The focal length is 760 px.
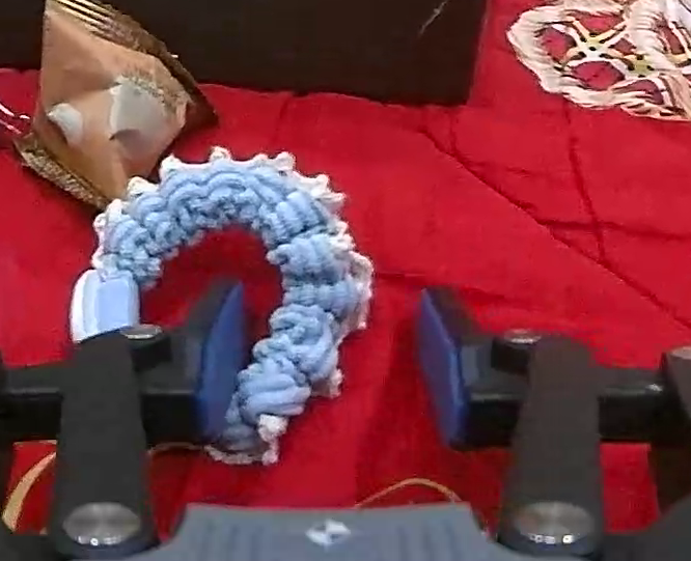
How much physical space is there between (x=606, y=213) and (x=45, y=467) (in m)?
0.151

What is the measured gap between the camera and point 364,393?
0.155 m

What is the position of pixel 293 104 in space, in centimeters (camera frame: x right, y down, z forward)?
(-1.6, -5.3, 23.0)

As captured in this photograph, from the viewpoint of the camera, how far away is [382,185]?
20.7cm

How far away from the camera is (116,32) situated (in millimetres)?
190

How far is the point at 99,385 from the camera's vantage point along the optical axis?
8.5 centimetres

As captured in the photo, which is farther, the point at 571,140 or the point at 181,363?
the point at 571,140

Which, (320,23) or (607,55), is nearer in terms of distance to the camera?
(320,23)

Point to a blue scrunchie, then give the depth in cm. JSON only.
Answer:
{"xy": [293, 272], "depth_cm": 14.7}

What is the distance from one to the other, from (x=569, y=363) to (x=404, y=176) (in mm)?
124

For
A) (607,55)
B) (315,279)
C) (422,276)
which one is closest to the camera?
(315,279)

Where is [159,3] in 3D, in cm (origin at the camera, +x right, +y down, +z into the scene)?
(-5.6, -8.1, 21.4)

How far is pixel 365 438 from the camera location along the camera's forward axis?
0.499ft

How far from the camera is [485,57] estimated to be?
253mm

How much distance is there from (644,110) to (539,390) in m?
0.176

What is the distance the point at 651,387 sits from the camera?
9.1cm

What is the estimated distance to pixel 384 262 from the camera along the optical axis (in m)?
0.187

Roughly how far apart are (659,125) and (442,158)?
0.074m
